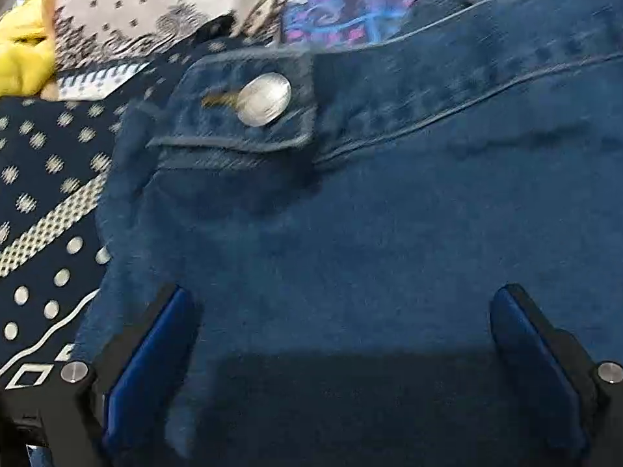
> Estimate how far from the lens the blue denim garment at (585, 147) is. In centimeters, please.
13.4 cm.
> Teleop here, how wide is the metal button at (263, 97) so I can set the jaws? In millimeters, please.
22 mm.
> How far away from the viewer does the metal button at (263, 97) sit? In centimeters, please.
13.3 cm.
